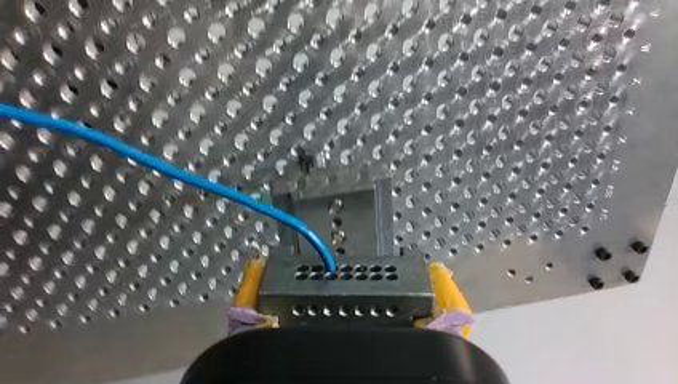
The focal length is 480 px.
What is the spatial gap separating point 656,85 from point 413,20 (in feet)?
0.54

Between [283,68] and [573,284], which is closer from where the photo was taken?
[283,68]

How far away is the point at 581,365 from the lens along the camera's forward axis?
1.496 ft

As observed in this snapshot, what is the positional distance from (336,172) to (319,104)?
10.4 cm

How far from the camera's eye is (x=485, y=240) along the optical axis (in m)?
0.34

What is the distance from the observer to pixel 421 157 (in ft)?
0.99

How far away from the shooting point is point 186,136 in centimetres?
27.2

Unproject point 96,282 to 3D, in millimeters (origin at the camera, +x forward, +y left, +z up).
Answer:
(314, 159, -50)

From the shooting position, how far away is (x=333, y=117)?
278 millimetres

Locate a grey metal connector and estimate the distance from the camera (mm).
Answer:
(342, 296), 115 mm

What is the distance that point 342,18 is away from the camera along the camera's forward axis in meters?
0.25

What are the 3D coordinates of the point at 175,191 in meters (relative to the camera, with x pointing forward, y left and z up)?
(0.288, 0.099, 0.009)

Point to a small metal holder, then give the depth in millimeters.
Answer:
(357,215), 177 millimeters

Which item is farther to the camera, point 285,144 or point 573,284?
point 573,284

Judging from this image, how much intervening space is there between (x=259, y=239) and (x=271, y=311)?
20.3 centimetres

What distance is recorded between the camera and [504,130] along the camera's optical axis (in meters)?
0.30

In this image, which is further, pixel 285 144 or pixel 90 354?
pixel 90 354

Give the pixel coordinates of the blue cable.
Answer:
(160, 168)

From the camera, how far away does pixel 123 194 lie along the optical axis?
28.4 cm

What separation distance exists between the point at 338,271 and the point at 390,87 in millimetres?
177
